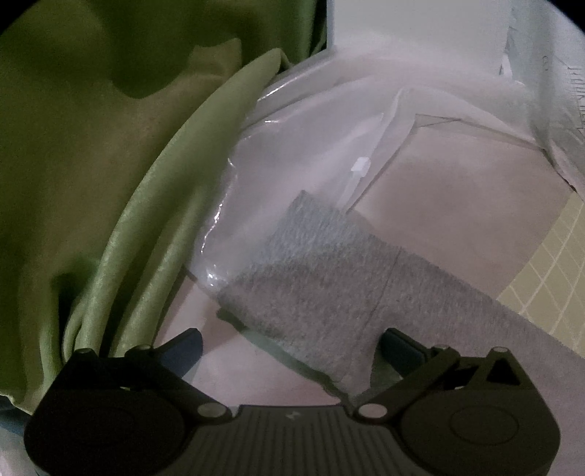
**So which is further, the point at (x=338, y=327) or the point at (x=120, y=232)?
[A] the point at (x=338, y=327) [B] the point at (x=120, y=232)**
[A]

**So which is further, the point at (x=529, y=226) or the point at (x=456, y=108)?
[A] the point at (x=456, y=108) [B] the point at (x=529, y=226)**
[A]

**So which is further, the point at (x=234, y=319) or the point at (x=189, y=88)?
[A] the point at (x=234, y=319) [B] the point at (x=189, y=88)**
[B]

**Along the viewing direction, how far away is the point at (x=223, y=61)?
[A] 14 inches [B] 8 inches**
[B]

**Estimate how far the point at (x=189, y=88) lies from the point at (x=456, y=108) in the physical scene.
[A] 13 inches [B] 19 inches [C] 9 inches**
[A]

